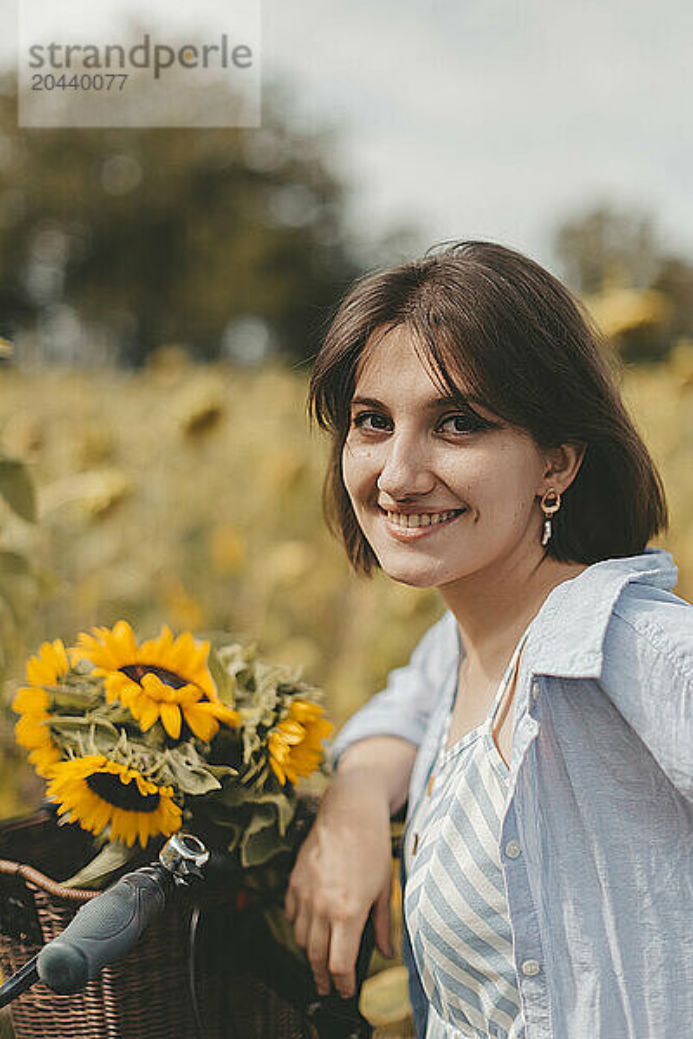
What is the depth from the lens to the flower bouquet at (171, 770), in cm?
110.3
